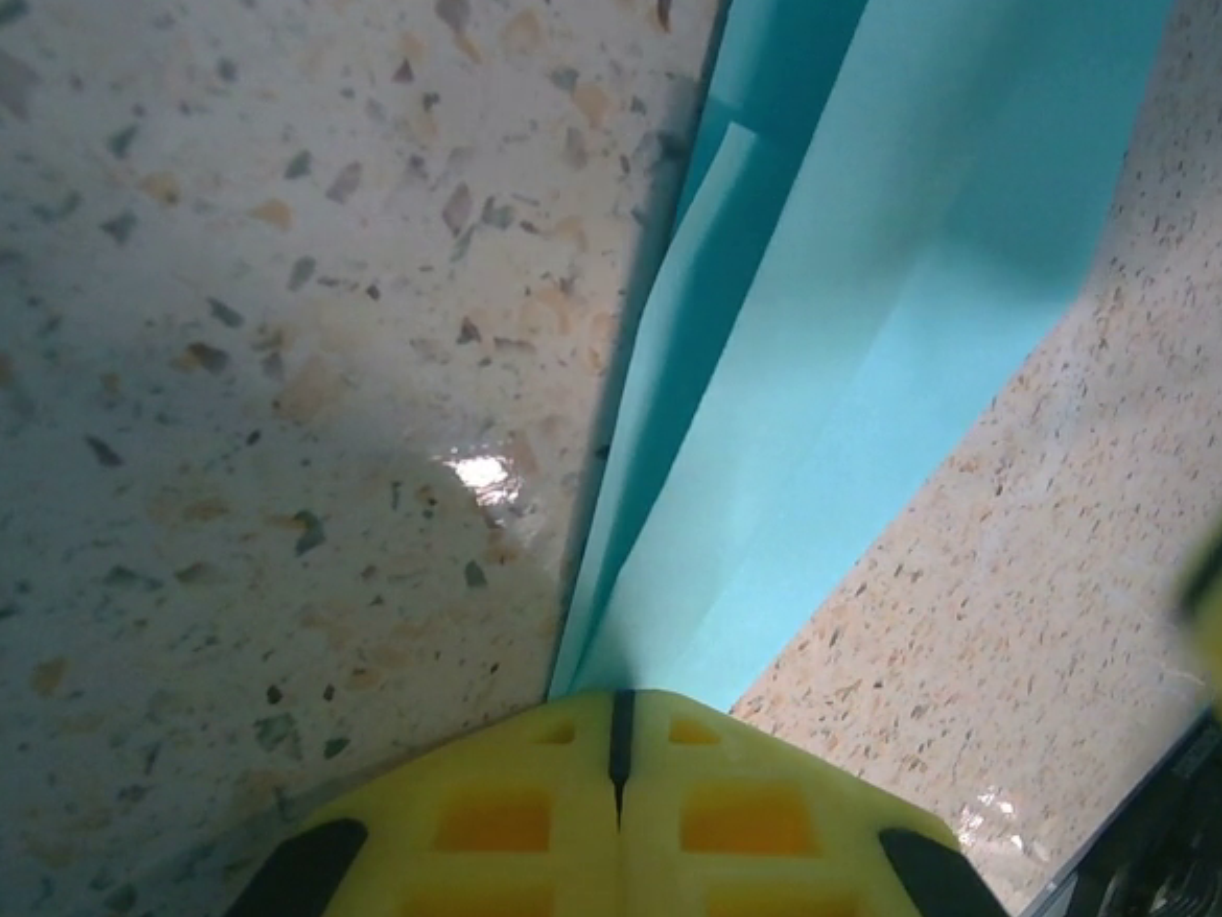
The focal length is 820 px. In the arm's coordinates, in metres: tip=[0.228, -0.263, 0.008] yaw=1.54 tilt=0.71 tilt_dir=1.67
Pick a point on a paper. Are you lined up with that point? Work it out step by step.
Paper: at (928, 249)
Going straight down, the gripper lands at: (608, 723)
Error right in the picture ≈ 0.052 m
Error up in the picture ≈ 0.050 m
Picture right, in the arm's axes = (cos(yaw), sin(yaw)) = (cos(1.54), sin(1.54)) = (0.031, 1.000)
Picture up, in the arm's axes = (-sin(yaw), cos(yaw)) = (-1.000, 0.031)
Move = error right × picture right + error up × picture up = 0.052 × (0.031, 1.000) + 0.050 × (-1.000, 0.031) = (-0.048, 0.054) m
Goal = tip + move = (0.228, -0.263) + (-0.048, 0.054) = (0.180, -0.209) m
Length of the move = √((-0.048)² + 0.054²) = 0.072 m
Lined up (within 0.02 m)? 0.072 ≥ 0.02, so no
